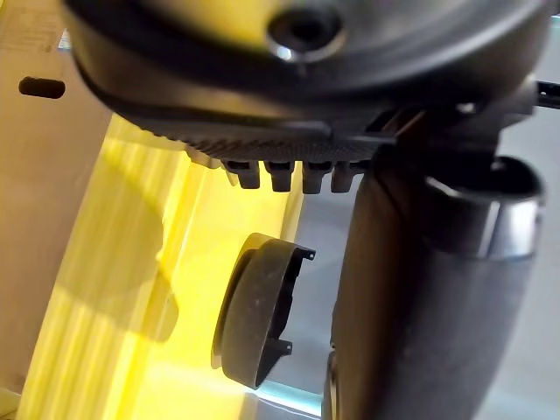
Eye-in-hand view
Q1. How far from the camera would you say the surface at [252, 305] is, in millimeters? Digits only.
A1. 212

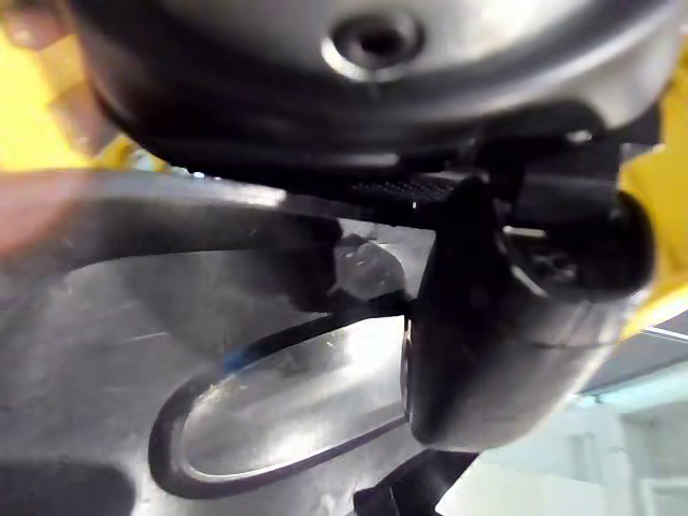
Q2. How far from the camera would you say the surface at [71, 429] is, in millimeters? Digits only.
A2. 71

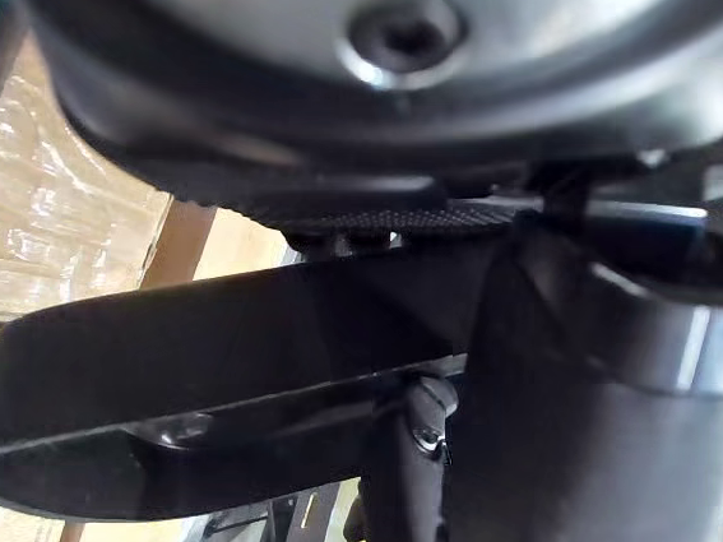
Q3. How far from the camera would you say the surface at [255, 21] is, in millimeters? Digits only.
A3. 45

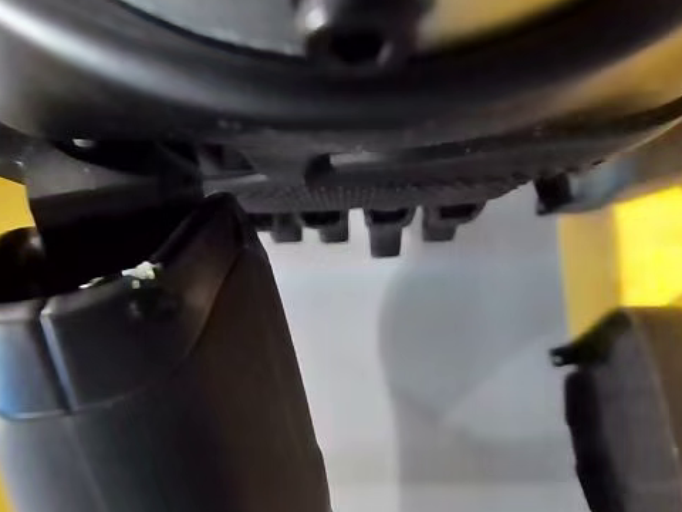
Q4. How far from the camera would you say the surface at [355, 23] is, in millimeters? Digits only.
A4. 77

